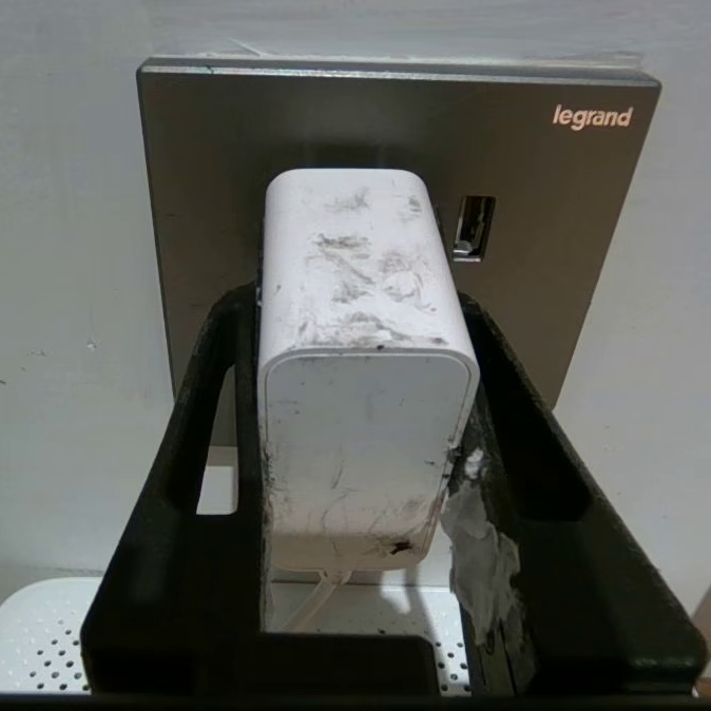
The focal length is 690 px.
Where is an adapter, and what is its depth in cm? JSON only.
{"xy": [362, 372], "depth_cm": 9.2}
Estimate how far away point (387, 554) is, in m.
0.117
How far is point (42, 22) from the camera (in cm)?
12.2
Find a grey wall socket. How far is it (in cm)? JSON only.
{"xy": [563, 194], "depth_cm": 12.9}
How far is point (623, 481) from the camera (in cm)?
19.0
